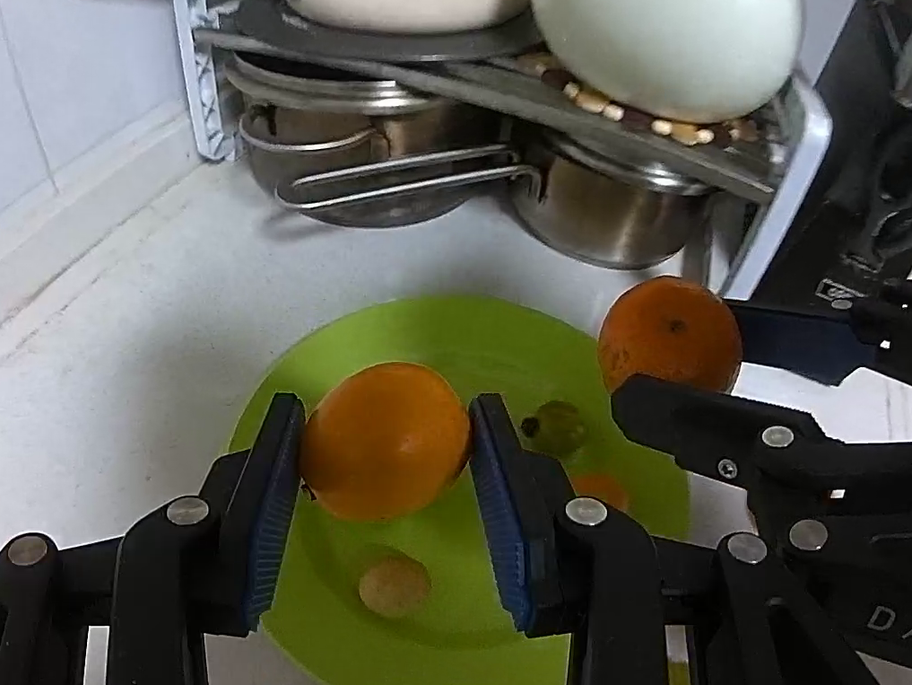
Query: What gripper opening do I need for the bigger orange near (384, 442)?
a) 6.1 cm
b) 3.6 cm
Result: b
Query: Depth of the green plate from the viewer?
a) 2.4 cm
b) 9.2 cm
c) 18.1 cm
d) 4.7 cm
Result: c
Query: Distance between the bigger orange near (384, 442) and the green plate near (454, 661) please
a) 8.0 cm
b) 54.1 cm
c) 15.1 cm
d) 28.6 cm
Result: c
